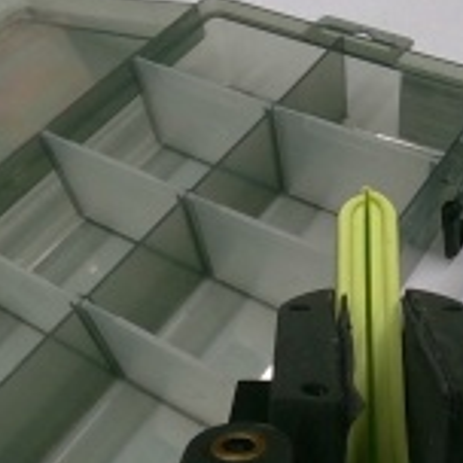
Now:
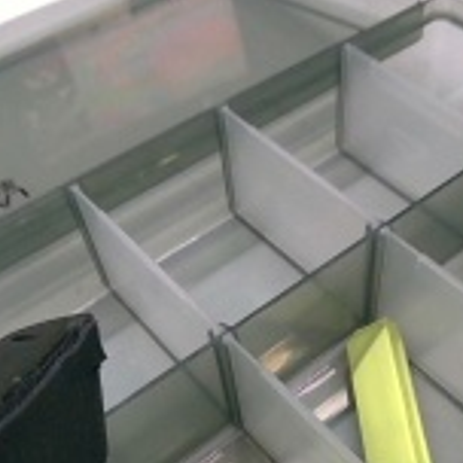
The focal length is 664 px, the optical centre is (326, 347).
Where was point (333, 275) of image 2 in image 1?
[160, 239]
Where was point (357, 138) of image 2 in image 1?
[172, 132]
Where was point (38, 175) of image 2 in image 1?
out of view
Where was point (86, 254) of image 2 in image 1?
out of view
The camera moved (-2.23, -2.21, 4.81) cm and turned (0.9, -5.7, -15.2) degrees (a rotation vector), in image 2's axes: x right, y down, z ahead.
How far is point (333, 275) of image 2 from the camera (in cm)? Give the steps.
In image 1: (160, 239)
Lens distortion: small
Corrected for the turn = (160, 239) rotated by (-0.9, 5.7, 15.2) degrees = (260, 221)
Parallax in x = 260 − 333 = -73 px
Pixels from centre = 260 − 326 = -66 px
Depth = (focal length × move right − pixels from centre × move ahead) / parallax = (664 × (-2.23) − (-66) × 4.81) / (-73) = (-1480.72 − (-317.46)) / (-73) = -1163.26 / (-73) = 15.9 cm
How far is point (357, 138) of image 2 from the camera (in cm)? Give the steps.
In image 1: (172, 132)
Lens distortion: small
Corrected for the turn = (172, 132) rotated by (-0.9, 5.7, 15.2) degrees = (299, 123)
Parallax in x = 299 − 357 = -58 px
Pixels from centre = 299 − 326 = -27 px
Depth = (focal length × move right − pixels from centre × move ahead) / parallax = (664 × (-2.23) − (-27) × 4.81) / (-58) = (-1480.72 − (-129.87)) / (-58) = -1350.85 / (-58) = 23.3 cm
